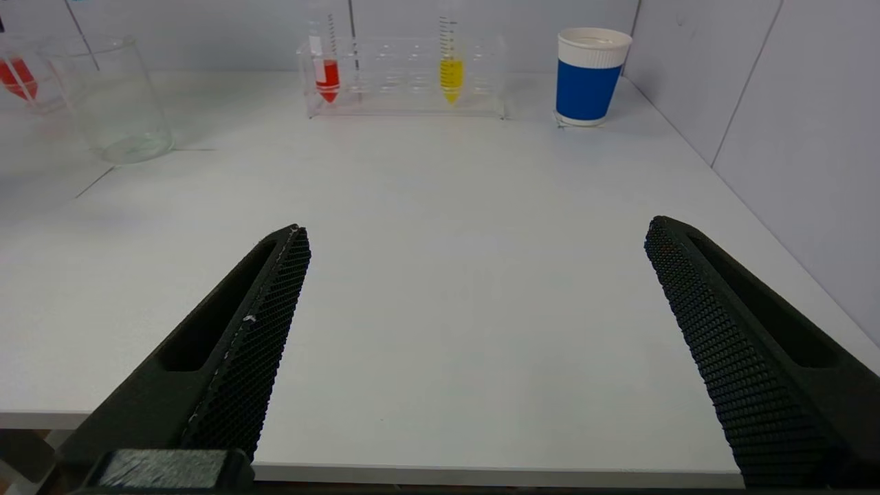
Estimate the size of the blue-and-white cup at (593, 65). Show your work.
Actual size ≈ 10.9 cm
Endpoints: (592, 125), (595, 28)
Size in pixels = √((595 - 592)² + (125 - 28)²) = 97 px
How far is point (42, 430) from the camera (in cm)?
24.3
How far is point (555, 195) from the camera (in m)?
0.403
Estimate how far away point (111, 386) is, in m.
0.246
